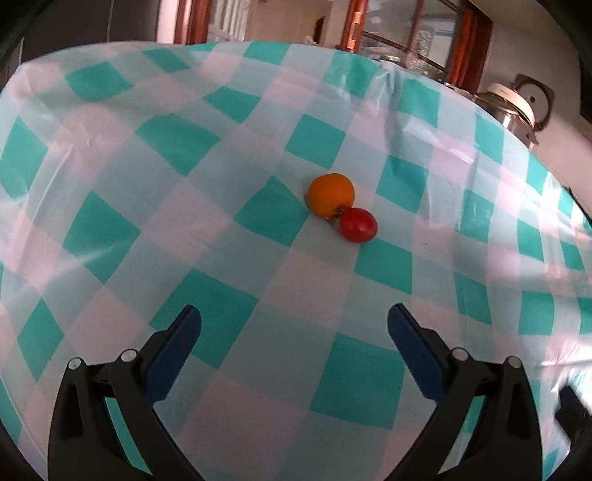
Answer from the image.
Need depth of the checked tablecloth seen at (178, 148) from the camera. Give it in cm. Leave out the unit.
14.8
